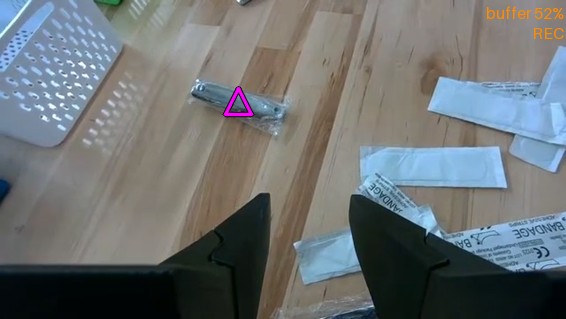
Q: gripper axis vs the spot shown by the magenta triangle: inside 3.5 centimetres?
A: No.
